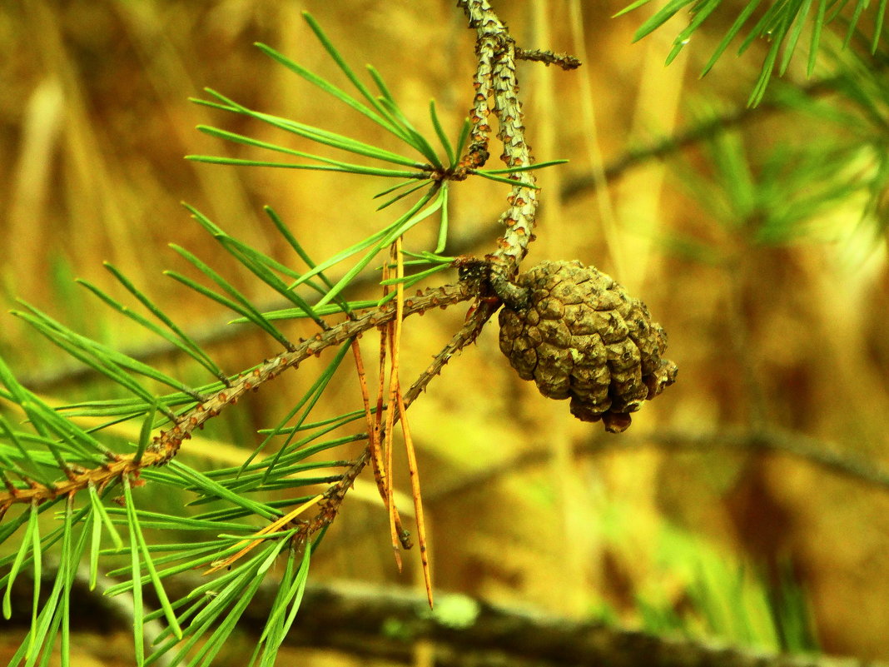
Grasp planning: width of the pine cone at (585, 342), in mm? 29 mm
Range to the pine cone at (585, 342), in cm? 26.5 cm
